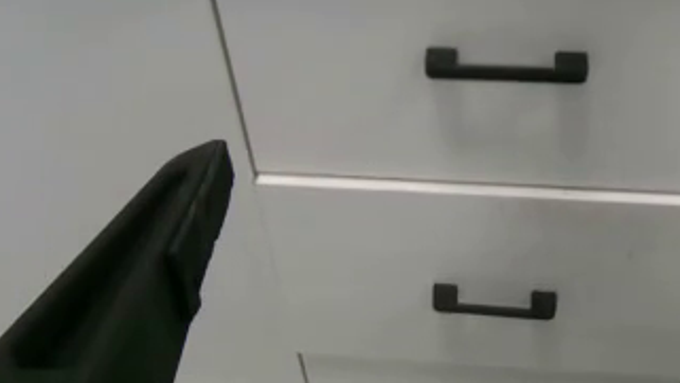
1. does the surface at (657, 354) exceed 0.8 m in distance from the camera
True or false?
False
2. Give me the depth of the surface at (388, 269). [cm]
56.4 cm
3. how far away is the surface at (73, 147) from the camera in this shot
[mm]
545 mm
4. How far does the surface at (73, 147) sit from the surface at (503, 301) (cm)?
35.3 cm
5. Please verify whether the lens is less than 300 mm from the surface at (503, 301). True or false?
False
